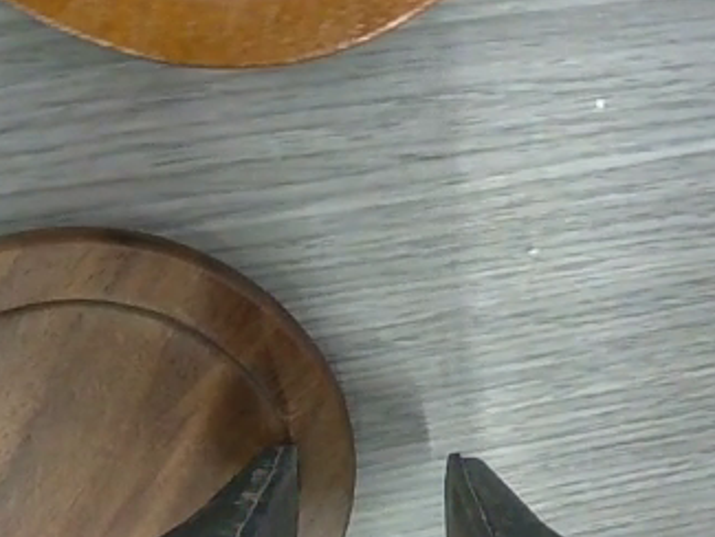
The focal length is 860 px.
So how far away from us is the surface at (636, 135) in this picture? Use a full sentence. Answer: The range from the camera to the surface at (636, 135) is 153 mm.
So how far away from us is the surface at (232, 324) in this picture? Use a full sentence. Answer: The range from the camera to the surface at (232, 324) is 140 mm.
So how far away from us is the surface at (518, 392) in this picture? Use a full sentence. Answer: The range from the camera to the surface at (518, 392) is 160 mm.
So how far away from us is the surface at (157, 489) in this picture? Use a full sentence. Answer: The range from the camera to the surface at (157, 489) is 143 mm.
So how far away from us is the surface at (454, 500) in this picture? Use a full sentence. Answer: The range from the camera to the surface at (454, 500) is 126 mm.
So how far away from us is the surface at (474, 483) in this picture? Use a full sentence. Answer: The range from the camera to the surface at (474, 483) is 120 mm.
